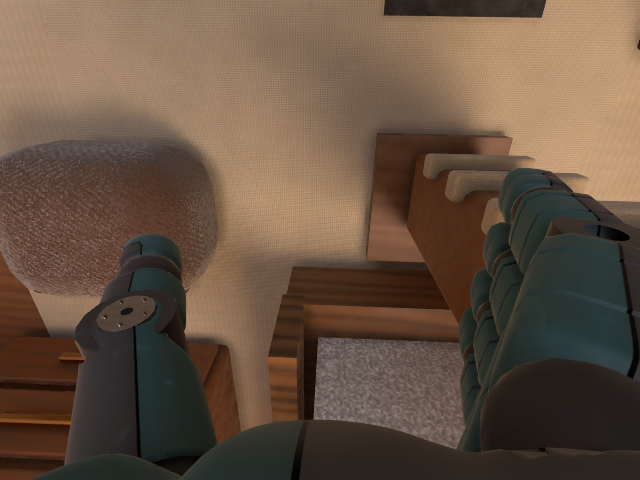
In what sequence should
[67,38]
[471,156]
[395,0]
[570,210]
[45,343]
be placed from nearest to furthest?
[570,210]
[471,156]
[395,0]
[67,38]
[45,343]

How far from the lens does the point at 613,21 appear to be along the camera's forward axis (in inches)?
28.37

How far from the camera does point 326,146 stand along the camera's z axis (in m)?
0.865

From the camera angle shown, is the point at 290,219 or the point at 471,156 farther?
the point at 290,219

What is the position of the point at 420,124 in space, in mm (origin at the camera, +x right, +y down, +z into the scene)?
(266, -306, 831)

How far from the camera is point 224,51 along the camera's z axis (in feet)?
2.541

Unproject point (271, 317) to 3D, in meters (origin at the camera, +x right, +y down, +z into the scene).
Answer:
(-0.175, 0.279, 1.132)

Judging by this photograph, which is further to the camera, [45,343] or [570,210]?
[45,343]

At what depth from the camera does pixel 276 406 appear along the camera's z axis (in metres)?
0.721

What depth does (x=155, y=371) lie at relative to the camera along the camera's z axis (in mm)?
89

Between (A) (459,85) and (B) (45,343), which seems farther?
(B) (45,343)

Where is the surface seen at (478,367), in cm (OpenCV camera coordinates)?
(6.9, 5.6, 13.7)

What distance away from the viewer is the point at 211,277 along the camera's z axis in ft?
3.498

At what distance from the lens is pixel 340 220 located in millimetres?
959

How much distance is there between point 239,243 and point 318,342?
403 mm

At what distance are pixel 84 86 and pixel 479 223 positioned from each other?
997 mm

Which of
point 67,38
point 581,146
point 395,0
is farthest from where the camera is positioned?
point 581,146

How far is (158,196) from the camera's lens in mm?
649

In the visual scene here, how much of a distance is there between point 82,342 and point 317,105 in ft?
2.689

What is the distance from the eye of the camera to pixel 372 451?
0.102 ft

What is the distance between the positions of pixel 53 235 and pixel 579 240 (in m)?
0.840

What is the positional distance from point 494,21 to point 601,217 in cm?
87.1

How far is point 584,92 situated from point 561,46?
133 mm
